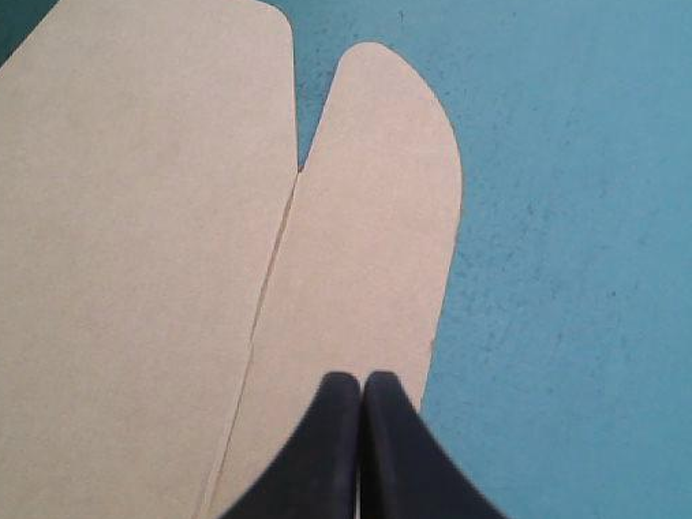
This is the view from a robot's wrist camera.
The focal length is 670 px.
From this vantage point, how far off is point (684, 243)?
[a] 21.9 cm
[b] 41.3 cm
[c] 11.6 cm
[b]
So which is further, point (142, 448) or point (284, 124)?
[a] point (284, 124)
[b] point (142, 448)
[a]
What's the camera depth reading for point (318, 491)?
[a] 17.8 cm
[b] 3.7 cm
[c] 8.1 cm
[c]
